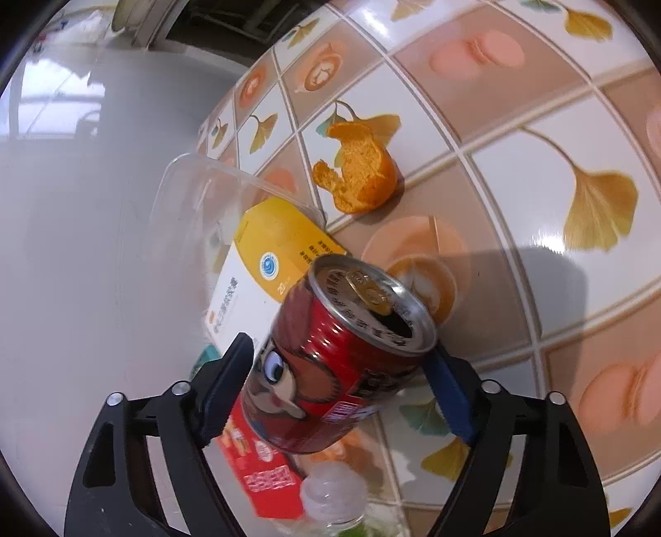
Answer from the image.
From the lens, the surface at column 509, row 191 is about 8 centimetres away.
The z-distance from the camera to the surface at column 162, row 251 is 32 centimetres.
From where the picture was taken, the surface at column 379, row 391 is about 8 centimetres away.
